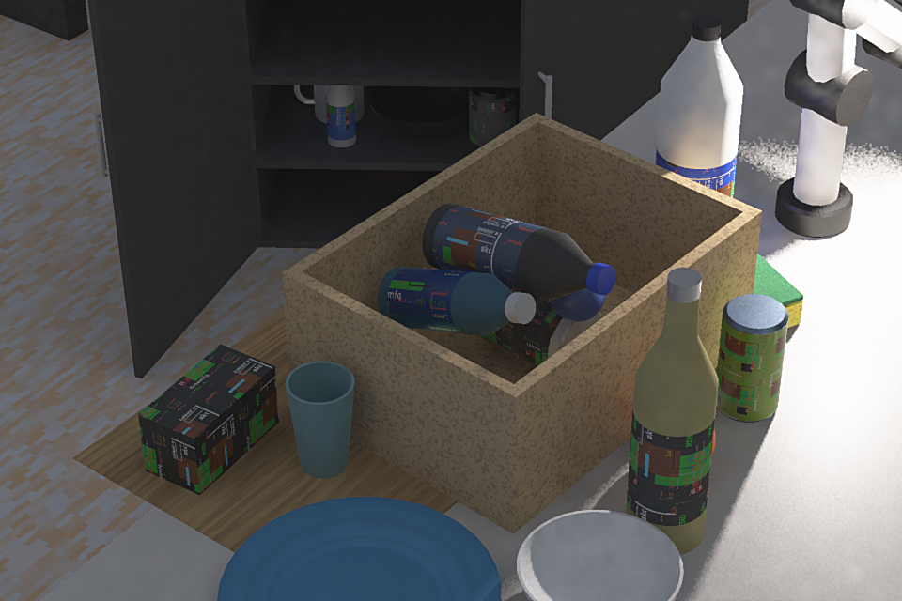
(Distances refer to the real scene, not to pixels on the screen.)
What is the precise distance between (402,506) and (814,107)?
0.687 metres

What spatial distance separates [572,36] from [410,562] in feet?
4.856

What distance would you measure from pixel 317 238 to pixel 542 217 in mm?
1422

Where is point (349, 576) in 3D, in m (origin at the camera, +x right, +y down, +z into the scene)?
(-0.096, 0.259, 1.892)

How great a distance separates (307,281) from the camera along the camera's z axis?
1988 millimetres

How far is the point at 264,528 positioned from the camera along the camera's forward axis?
6.318ft

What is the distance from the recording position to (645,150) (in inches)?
98.33

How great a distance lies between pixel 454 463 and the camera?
1.954 meters

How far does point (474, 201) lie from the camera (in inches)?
86.27

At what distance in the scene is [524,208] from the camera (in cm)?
227.7

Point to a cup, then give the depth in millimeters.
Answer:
(321,416), 1950 millimeters

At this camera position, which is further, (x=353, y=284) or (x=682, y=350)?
(x=353, y=284)

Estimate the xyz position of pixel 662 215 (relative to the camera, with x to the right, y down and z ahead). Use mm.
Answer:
(227, -91, 2164)

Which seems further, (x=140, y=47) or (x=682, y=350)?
(x=140, y=47)

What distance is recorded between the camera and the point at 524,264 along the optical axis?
1986 millimetres

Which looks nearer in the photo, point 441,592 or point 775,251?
point 441,592

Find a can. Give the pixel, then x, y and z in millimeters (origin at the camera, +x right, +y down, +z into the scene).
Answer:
[751,357], at (301, 57, 2022)

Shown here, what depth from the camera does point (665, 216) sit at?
7.093 ft

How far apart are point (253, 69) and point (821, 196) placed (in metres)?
1.415
